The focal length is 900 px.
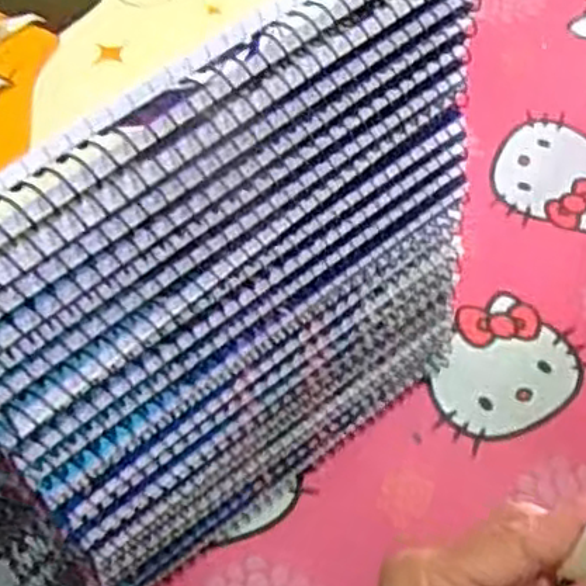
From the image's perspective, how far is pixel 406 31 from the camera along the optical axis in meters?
0.28

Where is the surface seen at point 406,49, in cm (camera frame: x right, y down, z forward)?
(3.6, -7.8, 28.3)

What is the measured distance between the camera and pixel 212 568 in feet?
1.36

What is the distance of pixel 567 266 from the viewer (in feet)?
1.64

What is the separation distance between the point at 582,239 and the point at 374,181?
235 mm

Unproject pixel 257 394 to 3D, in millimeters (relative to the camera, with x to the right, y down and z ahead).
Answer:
(-14, 39, 352)

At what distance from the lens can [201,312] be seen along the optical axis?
292mm

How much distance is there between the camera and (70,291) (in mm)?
240

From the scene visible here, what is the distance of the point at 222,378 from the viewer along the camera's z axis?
32.7cm

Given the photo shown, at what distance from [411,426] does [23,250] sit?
10.78 inches

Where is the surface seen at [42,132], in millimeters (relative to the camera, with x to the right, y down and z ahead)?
(-59, -38, 211)

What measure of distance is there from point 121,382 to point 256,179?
0.257 ft

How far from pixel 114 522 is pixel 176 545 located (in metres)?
0.06

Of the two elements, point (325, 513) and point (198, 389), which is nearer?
point (198, 389)

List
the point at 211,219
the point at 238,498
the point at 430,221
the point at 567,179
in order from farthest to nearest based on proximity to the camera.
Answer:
1. the point at 567,179
2. the point at 238,498
3. the point at 430,221
4. the point at 211,219

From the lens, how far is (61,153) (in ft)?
0.70

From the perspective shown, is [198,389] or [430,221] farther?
[430,221]

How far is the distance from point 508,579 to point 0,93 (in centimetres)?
20.2

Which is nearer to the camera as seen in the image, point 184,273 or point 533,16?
point 184,273

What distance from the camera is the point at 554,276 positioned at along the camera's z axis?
496 mm

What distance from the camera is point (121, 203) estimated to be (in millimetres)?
231

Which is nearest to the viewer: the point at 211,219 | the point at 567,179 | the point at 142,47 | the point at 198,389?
the point at 142,47
